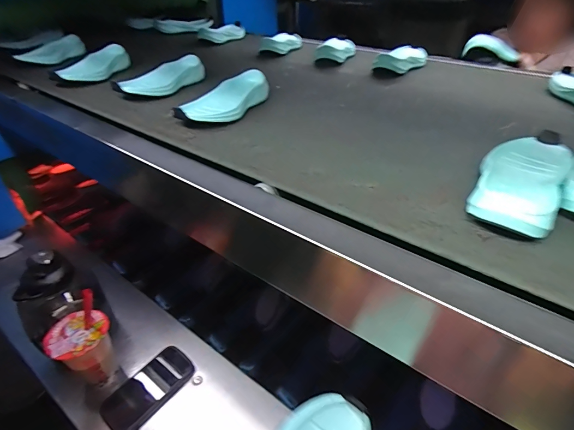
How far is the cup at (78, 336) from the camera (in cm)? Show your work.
Endpoints: (92, 292), (43, 350)
Real size ≈ 13.0 cm
Size in pixels = √((92 - 43)² + (350 - 292)²) = 76 px
Focal length ≈ 340 px
Distance = focal length · real size / size in pixels = 340 · 13.0 / 76 = 58.2 cm
